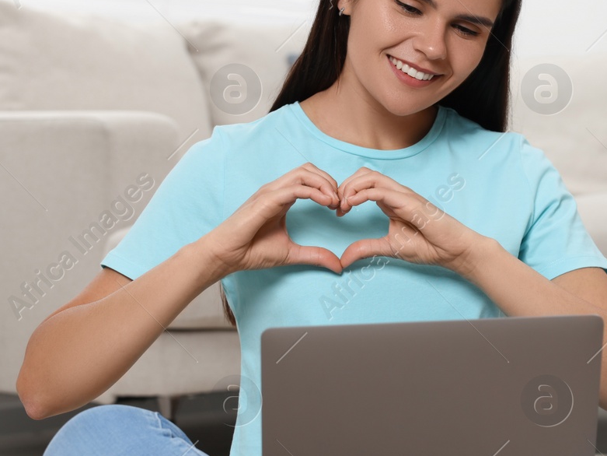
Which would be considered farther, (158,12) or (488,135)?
(158,12)

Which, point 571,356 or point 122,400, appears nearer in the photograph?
point 571,356

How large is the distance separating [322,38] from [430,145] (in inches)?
6.4

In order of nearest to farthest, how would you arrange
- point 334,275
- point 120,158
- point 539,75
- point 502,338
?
point 502,338
point 334,275
point 120,158
point 539,75

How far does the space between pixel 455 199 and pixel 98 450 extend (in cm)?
43

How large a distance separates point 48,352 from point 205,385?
118 centimetres

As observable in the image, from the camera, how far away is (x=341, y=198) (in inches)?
42.6

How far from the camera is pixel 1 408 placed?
301 cm

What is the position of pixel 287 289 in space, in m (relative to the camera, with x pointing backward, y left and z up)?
(-1.14, 0.01, -0.06)

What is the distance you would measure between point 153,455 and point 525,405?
1.02ft

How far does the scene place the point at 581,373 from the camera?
901 millimetres

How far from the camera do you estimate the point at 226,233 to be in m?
1.06

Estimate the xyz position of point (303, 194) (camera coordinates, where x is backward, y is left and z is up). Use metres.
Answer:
(-1.05, 0.00, 0.03)

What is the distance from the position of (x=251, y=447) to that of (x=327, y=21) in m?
0.45

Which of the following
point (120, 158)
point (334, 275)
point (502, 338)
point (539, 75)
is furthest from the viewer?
point (539, 75)

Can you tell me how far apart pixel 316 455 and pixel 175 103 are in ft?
6.97

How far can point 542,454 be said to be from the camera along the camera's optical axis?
3.05ft

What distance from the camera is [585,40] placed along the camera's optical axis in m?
3.60

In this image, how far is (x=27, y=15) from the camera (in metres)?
2.76

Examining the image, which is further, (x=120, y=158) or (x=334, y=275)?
(x=120, y=158)

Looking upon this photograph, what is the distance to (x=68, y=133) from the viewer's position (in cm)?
234

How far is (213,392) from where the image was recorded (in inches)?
96.5

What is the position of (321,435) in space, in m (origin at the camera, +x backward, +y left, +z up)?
(-0.90, -0.01, -0.15)
